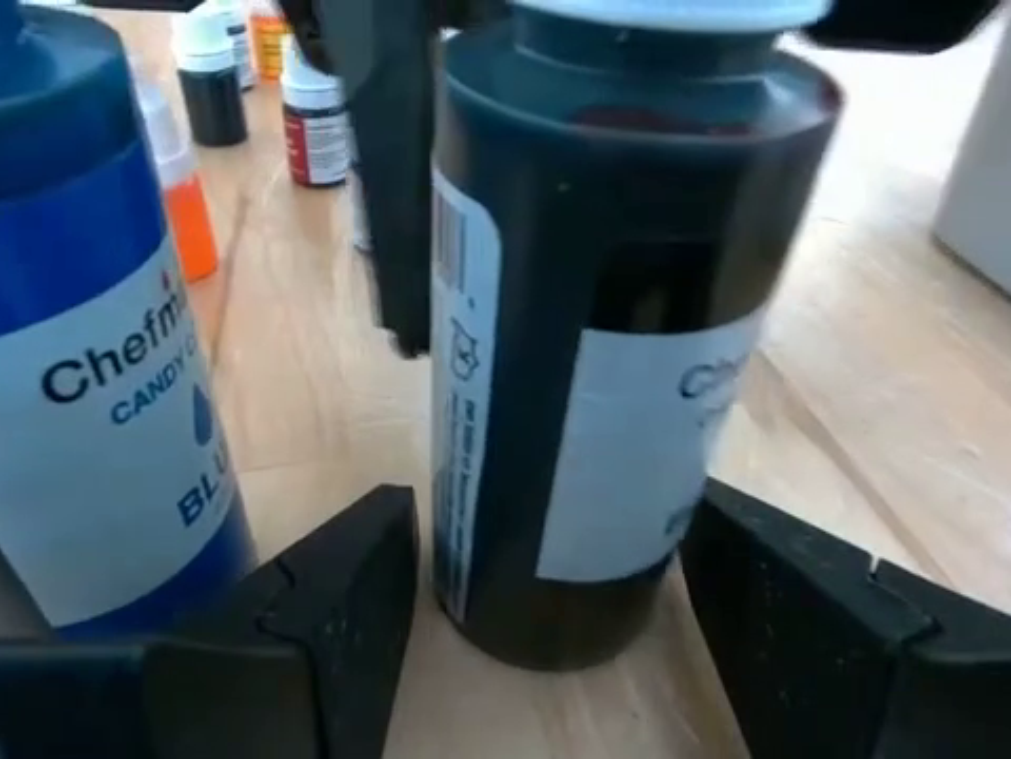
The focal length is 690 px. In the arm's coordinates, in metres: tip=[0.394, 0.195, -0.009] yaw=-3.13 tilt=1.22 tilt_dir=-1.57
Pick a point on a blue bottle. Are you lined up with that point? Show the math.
Blue bottle: at (17, 317)
Where the gripper would land if it went straight down: (548, 515)
Error right in the image ≈ -0.047 m
Error up in the image ≈ -0.027 m, after correcting for the viewing angle (in raw pixels, the point is above the landing spot)
Image right, in the arm's axes = (cos(yaw), sin(yaw)) = (cos(-3.13), sin(-3.13)) = (-1.000, -0.012)
Image up, in the arm's axes = (-sin(yaw), cos(yaw)) = (0.012, -1.000)
Move = error right * image right + error up * image up = -0.047 * (-1.000, -0.012) + (-0.027) * (0.012, -1.000) = (0.047, 0.028) m
Target = tip + move = (0.394, 0.195) + (0.047, 0.028) = (0.441, 0.223) m
Length of the move = sqrt(0.047^2 + 0.028^2) = 0.055 m
Lined up (within 0.02 m)? 0.055 >= 0.02, so no
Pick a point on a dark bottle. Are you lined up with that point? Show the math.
Dark bottle: at (616, 317)
Where the gripper would land if it went straight down: (548, 515)
Error right in the image ≈ 0.000 m
Error up in the image ≈ -0.022 m, after correcting for the viewing angle (in raw pixels, the point is above the landing spot)
Image right, in the arm's axes = (cos(yaw), sin(yaw)) = (cos(-3.13), sin(-3.13)) = (-1.000, -0.012)
Image up, in the arm's axes = (-sin(yaw), cos(yaw)) = (0.012, -1.000)
Move = error right * image right + error up * image up = 0.000 * (-1.000, -0.012) + (-0.022) * (0.012, -1.000) = (0.000, 0.022) m
Target = tip + move = (0.394, 0.195) + (0.000, 0.022) = (0.394, 0.217) m
Length of the move = sqrt(0.000^2 + 0.022^2) = 0.022 m
Lined up (within 0.02 m)? 0.022 >= 0.02, so no
